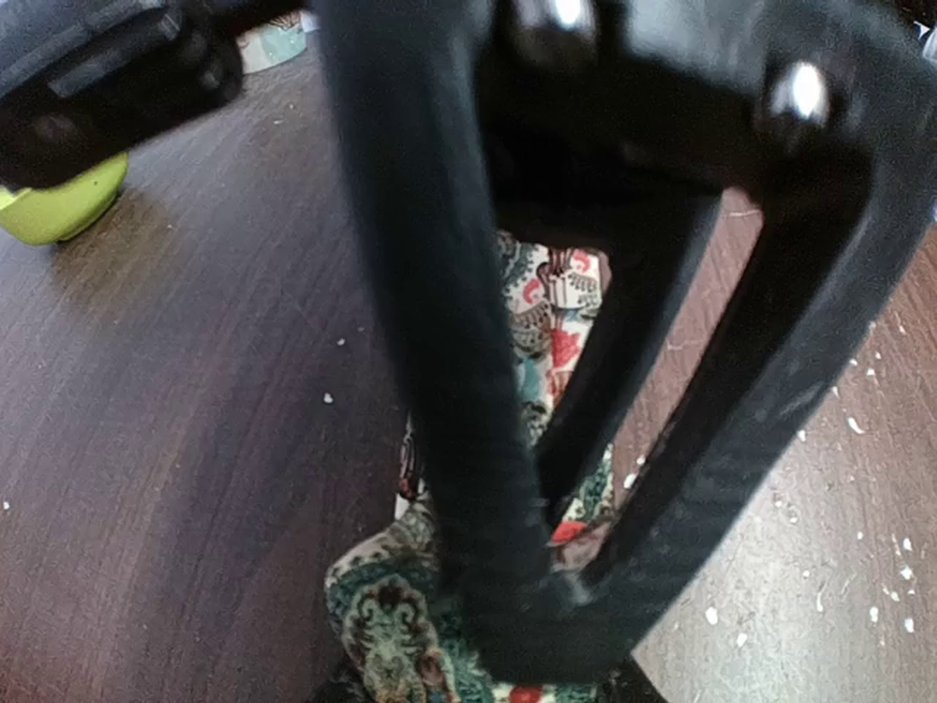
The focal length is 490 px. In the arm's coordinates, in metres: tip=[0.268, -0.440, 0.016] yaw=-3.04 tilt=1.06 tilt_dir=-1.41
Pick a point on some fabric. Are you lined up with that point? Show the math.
Fabric: pixel (398, 629)
Where the gripper would land if it went straight down: (486, 622)
Offset right in the picture ≈ -0.011 m
Offset up in the picture ≈ -0.005 m
Picture right, in the arm's axes = (cos(yaw), sin(yaw)) = (cos(-3.04), sin(-3.04)) = (-0.995, -0.101)
Picture up, in the arm's axes = (-sin(yaw), cos(yaw)) = (0.101, -0.995)
Move = offset right × picture right + offset up × picture up = -0.011 × (-0.995, -0.101) + (-0.005) × (0.101, -0.995) = (0.010, 0.006) m
Goal = tip + move = (0.268, -0.440) + (0.010, 0.006) = (0.278, -0.434) m
Length of the move = √(0.010² + 0.006²) = 0.012 m
Lined up (within 0.02 m)? 0.012 < 0.02, so yes
